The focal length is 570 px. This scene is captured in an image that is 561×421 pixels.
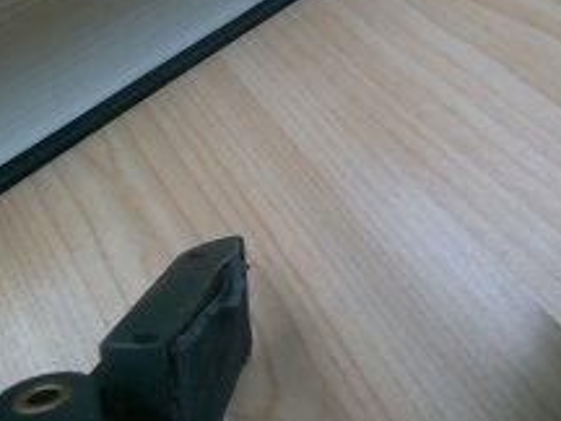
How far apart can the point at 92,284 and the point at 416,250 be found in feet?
0.218

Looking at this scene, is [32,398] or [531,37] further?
[531,37]

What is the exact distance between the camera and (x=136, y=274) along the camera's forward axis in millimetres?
121

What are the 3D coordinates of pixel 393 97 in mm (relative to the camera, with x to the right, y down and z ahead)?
(28, -28, 139)

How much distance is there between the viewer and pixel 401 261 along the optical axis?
4.50 inches

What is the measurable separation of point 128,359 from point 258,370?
0.047 meters

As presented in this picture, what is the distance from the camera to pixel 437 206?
0.120 meters

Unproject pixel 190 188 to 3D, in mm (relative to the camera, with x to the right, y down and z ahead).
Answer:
(-19, -5, 131)

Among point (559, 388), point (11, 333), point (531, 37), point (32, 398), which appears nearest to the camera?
point (32, 398)

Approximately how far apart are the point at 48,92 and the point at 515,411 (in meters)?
0.121

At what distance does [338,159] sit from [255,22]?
0.052m

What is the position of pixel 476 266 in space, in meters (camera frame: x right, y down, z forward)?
(0.040, 0.011, 0.111)

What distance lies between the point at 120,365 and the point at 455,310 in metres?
0.067

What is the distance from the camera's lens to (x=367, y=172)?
127mm

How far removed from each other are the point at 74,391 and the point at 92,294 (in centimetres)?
5.8

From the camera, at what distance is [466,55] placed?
0.470 ft

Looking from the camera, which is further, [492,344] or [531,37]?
[531,37]

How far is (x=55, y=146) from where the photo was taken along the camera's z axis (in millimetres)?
141

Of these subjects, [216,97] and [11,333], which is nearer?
[11,333]

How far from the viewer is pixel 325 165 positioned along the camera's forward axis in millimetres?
130

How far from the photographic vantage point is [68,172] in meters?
0.138

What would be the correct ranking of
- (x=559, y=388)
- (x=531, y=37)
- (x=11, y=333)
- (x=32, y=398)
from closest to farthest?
(x=32, y=398)
(x=559, y=388)
(x=11, y=333)
(x=531, y=37)

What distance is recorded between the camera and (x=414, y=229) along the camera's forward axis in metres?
0.118
